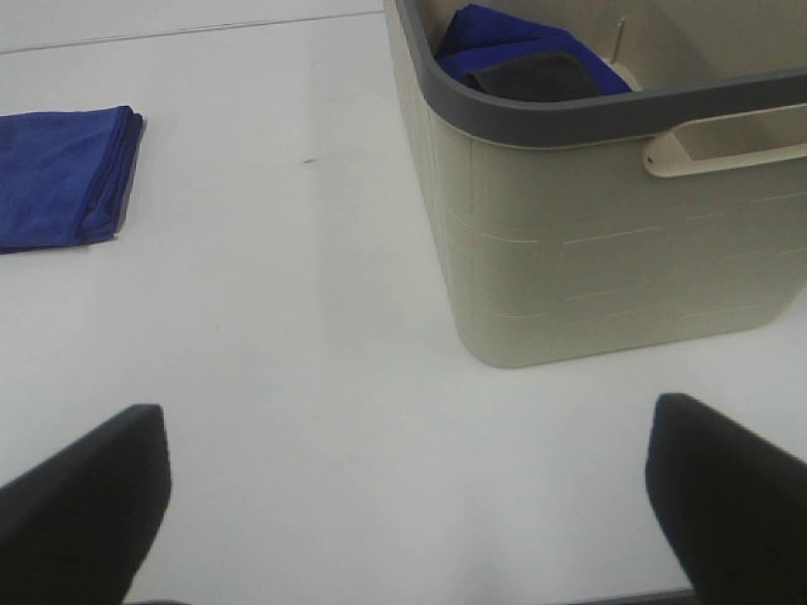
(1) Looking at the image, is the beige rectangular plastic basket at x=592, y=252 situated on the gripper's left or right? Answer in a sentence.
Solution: Relative to the gripper, the beige rectangular plastic basket at x=592, y=252 is on the right.
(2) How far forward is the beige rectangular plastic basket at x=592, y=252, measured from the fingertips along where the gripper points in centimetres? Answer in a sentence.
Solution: Looking down the gripper's axis, the fingertips are behind the beige rectangular plastic basket at x=592, y=252 by 19.3 cm.
